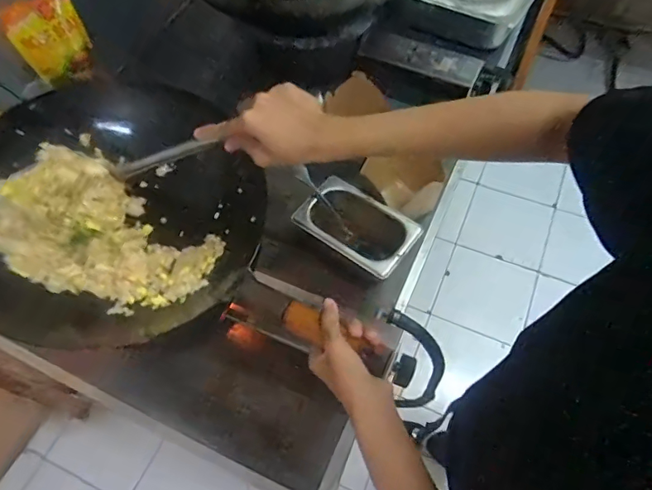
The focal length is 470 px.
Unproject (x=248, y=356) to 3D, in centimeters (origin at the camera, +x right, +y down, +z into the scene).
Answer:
(-11.7, 16.9, 71.0)

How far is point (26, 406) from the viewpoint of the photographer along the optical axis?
1.377 meters

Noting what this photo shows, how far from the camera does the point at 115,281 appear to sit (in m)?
0.616

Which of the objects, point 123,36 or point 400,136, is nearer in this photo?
point 400,136

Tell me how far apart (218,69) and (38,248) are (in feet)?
2.059

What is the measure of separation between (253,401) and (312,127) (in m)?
0.408

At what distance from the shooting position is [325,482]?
0.611 meters

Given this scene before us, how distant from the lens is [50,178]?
1.893 ft

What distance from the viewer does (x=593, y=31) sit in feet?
6.371

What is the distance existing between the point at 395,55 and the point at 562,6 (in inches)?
51.33

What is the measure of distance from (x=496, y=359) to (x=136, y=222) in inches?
48.11

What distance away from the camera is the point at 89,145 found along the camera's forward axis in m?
0.690

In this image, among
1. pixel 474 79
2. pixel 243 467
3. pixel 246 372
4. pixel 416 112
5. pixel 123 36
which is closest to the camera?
pixel 416 112

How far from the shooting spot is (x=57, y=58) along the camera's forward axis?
33.35 inches

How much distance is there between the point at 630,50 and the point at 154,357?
2298 mm

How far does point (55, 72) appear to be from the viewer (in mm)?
858

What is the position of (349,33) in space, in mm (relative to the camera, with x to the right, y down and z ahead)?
(45, -405, 895)

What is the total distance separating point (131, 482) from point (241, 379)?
34.45 inches

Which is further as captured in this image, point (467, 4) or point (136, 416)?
point (467, 4)

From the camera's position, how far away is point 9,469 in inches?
54.91

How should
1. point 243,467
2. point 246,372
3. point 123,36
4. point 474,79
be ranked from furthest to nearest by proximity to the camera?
point 123,36 > point 474,79 > point 246,372 > point 243,467

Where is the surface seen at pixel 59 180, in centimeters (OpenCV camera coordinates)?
(-32.6, -8.0, 57.3)

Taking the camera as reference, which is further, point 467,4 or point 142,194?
point 467,4
